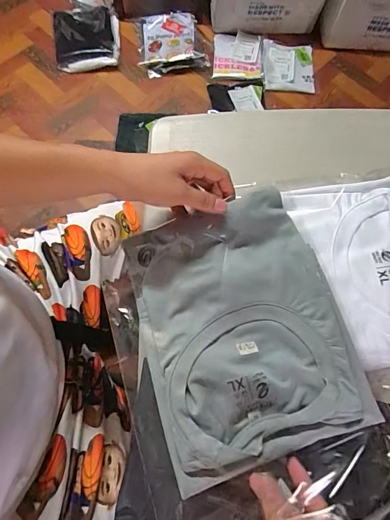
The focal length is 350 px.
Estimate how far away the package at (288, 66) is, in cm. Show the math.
Edges: (270, 39), (270, 91)
True size ≈ 20.0 cm
Apparent size = 91 - 39 = 52 px
Depth = focal length * true size / apparent size = 350 * 20.0 / 52 = 134.6 cm
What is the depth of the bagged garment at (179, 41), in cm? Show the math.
Edges: (139, 63), (210, 63)
True size ≈ 27.8 cm
Apparent size = 210 - 139 = 71 px
Depth = focal length * true size / apparent size = 350 * 27.8 / 71 = 137.0 cm
